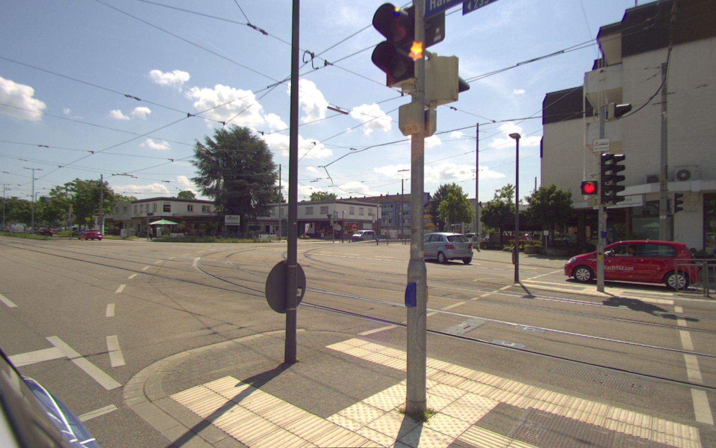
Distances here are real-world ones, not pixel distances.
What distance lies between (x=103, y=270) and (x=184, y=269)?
9.02ft

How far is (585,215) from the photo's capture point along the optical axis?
1107 inches

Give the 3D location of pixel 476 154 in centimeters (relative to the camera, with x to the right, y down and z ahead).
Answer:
(1219, -651, 3672)

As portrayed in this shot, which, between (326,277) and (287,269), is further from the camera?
(287,269)

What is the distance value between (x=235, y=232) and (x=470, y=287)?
57186 mm

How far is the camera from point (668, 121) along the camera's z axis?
17350 mm

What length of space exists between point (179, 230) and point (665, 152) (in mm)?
68195

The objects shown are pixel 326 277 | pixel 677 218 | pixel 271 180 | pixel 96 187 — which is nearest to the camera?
pixel 326 277

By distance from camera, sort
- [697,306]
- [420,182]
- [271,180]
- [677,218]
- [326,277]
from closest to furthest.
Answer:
[420,182] < [697,306] < [326,277] < [677,218] < [271,180]

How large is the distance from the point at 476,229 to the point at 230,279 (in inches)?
1171

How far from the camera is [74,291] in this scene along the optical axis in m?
8.82

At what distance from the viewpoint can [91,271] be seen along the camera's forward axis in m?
13.2

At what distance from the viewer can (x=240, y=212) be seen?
62921 mm

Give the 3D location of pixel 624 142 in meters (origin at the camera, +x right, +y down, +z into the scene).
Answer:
(14.73, -4.23, 20.17)

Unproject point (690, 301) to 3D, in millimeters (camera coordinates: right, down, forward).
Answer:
(7748, 1742, 8532)

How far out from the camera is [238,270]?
46.8 feet

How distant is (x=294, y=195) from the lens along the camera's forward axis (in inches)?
163

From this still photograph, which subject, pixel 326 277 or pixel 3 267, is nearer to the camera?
pixel 326 277

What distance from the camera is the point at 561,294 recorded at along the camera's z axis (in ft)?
31.0

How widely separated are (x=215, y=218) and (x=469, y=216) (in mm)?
41802

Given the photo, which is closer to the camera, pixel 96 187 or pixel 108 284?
pixel 108 284

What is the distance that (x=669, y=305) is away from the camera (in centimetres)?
805

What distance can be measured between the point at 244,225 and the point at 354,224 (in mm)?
21641
